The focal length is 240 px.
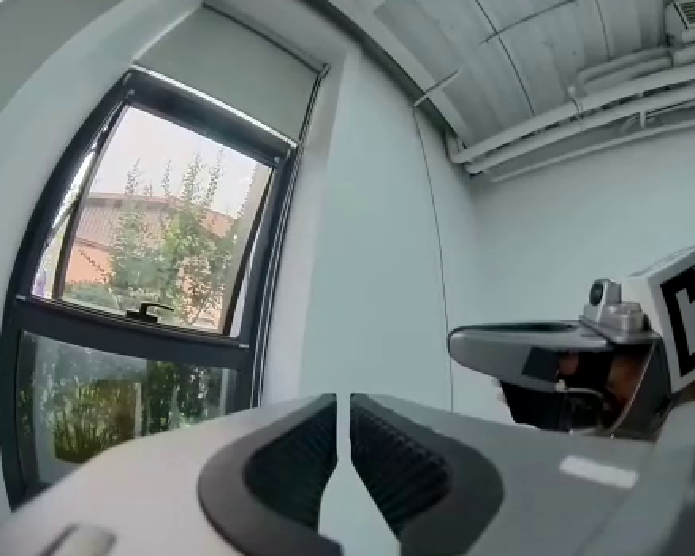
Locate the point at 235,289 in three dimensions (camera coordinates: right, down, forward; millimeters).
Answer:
(-441, 43, 889)

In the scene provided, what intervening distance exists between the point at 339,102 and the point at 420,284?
2.730ft

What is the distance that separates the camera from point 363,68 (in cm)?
107.1

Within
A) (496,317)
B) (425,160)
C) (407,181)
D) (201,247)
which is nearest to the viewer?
(201,247)

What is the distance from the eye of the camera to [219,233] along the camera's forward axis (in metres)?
0.868

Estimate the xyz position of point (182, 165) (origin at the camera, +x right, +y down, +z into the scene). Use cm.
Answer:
(-62.9, -43.1, 76.2)

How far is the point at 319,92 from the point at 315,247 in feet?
3.224

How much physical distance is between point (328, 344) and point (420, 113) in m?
1.727

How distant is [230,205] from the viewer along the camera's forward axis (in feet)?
2.916

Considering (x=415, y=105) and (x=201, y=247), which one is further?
(x=415, y=105)

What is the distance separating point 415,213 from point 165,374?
124.1cm

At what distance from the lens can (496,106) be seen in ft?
4.734

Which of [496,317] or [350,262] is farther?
[496,317]

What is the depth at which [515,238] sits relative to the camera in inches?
64.26

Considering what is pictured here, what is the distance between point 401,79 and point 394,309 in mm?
1609

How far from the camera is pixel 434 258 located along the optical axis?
112.6cm

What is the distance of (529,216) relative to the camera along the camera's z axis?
62.18 inches

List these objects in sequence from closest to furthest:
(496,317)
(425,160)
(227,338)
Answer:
(227,338) → (425,160) → (496,317)

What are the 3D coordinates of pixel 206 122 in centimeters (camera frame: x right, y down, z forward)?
(-54.9, -60.6, 75.9)

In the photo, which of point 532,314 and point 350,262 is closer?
point 350,262

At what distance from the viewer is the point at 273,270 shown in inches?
31.28

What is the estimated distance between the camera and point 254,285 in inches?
30.51

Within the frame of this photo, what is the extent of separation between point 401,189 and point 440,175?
0.631 m
